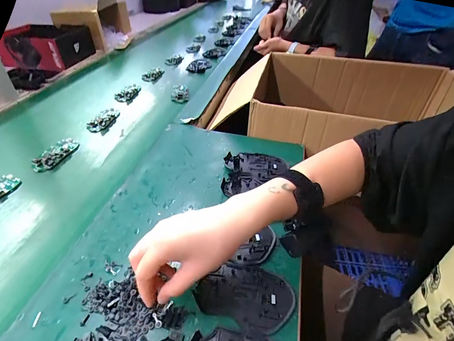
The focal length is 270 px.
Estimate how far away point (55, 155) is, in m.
0.510
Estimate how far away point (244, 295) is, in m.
0.317
